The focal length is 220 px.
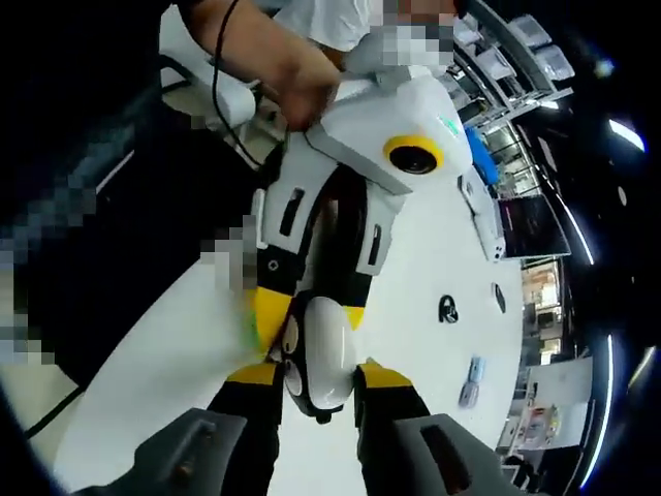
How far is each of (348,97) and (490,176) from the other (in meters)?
1.037

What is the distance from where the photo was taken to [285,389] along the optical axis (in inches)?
5.03

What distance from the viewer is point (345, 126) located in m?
0.081

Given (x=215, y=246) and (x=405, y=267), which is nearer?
(x=215, y=246)

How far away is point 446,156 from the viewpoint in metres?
0.077

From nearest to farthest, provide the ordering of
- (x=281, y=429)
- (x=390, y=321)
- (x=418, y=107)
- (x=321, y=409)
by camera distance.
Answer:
(x=418, y=107), (x=321, y=409), (x=281, y=429), (x=390, y=321)

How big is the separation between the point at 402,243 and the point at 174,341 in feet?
0.751

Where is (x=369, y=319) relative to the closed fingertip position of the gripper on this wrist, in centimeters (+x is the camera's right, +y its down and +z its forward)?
(2.9, -0.5, 5.3)

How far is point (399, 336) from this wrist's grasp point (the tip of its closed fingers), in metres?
0.095

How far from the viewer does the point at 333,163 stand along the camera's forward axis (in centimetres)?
11.4

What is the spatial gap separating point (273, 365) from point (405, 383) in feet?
0.212

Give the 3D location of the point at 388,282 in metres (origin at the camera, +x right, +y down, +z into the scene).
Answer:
(0.064, 0.020, 0.204)

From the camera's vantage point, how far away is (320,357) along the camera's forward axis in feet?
0.317

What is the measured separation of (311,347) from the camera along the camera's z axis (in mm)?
99

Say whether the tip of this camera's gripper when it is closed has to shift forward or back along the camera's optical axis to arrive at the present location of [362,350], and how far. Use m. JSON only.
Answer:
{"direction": "forward", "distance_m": 0.041}

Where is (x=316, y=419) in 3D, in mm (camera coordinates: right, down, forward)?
(-3, 82, 93)

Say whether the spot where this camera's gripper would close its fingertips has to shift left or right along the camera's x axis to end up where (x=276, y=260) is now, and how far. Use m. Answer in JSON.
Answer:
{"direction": "left", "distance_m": 0.035}

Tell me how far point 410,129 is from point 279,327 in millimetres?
115

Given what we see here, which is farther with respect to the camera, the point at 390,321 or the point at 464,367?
the point at 464,367

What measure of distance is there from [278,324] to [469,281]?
36.0cm

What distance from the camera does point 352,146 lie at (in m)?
0.092

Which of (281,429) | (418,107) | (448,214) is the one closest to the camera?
(418,107)

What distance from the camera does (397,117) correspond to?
67 millimetres

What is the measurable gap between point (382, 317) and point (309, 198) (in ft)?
0.425

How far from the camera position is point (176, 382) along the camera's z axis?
9.3 cm

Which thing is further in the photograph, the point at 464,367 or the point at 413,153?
the point at 464,367

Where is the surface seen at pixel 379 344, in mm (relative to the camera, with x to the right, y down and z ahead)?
(51, 74, 181)
